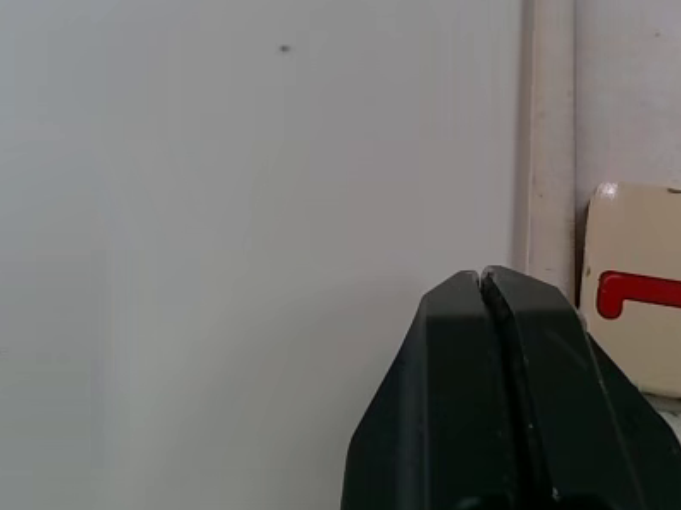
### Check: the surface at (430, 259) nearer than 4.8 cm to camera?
No.

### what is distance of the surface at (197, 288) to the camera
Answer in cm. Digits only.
12.4

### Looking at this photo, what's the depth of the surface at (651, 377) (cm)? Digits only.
10.4

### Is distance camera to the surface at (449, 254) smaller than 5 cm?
No.

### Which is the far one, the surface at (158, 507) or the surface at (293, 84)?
surface at (293, 84)

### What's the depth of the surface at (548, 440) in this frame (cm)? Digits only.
6.2

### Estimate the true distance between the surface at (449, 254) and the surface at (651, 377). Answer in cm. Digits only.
3.9

